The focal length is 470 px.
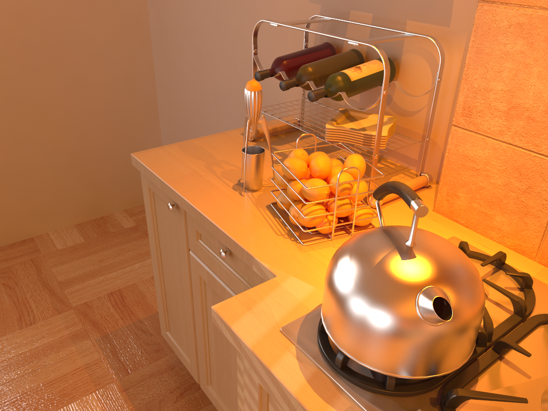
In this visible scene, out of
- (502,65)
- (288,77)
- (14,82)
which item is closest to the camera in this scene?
(502,65)

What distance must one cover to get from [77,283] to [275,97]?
131 centimetres

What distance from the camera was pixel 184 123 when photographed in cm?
251

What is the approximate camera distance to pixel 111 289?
2.23m

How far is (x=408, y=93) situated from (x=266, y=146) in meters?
0.47

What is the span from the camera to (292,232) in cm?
107

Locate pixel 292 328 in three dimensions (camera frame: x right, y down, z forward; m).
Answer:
(0.03, 0.21, 0.80)

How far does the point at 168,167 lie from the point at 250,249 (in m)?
0.47

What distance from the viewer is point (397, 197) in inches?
48.2

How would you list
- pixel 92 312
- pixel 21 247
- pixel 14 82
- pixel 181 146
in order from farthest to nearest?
pixel 21 247 > pixel 14 82 > pixel 92 312 > pixel 181 146

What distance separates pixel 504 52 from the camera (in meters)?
0.92

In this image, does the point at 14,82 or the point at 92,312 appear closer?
the point at 92,312

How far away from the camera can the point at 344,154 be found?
146 cm

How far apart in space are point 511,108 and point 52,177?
2292 mm

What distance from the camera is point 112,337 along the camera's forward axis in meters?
1.96

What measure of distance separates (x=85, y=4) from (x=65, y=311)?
1.45 m

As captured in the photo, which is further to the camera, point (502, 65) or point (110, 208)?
point (110, 208)

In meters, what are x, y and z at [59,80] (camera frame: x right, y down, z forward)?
(-1.06, -0.62, 2.35)

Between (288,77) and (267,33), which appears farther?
(267,33)

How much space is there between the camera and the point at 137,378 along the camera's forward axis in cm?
179

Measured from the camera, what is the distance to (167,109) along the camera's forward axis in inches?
104

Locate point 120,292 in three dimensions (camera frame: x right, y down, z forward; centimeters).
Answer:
(-72, 41, 221)

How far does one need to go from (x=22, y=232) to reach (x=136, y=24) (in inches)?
49.6
